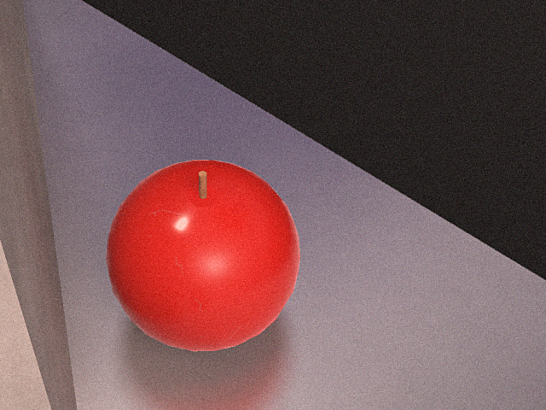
Give me the range from the camera to the spot at [209, 276].

26.2 cm.

From this vantage point, how far off is the spot at [531, 85]?

67.4 cm.

Can you tell how far the spot at [110, 257] is from the camera?

28.0 cm.

Find the real distance, not the image one, between the spot at [110, 257] and the spot at [25, 232].

8.7 cm.

At what distance from the camera does the spot at [47, 208] appear?

31.8 cm.

Next, the distance between the spot at [162, 302] and the spot at [209, 276].

1.7 cm.

The spot at [162, 302] — depth?

26.6 cm.

Camera-to-spot at [235, 206] range?

27.1 cm.

